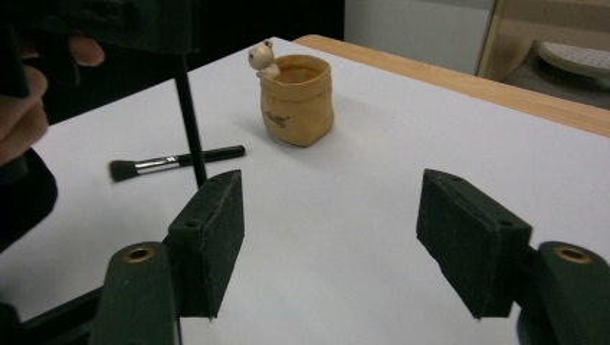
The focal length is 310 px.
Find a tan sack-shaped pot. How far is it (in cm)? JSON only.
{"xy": [297, 111], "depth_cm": 31.9}
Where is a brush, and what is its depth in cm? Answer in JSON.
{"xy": [125, 168], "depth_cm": 33.8}
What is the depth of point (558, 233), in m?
0.236
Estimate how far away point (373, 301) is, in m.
0.213
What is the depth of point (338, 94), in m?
0.431
